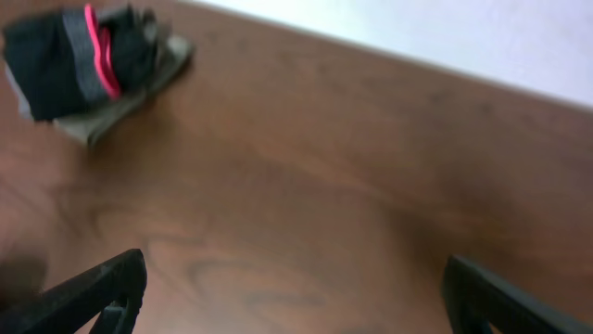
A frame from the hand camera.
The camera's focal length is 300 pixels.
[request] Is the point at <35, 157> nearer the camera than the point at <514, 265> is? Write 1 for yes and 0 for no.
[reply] 0
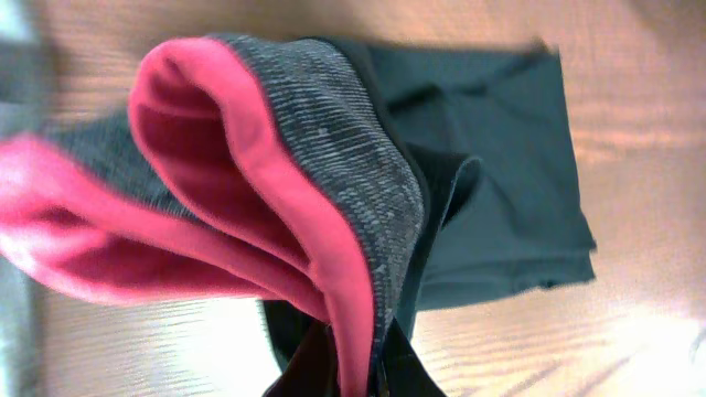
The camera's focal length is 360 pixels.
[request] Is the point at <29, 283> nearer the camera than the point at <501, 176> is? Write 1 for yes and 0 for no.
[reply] 1
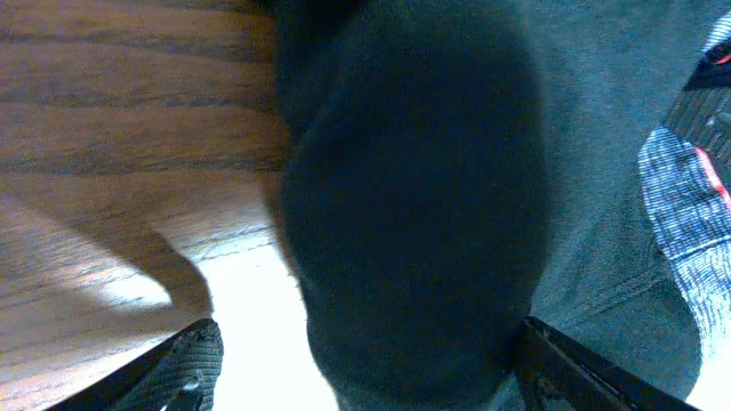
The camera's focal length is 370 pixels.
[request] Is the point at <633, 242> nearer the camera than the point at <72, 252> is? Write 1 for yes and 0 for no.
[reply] 0
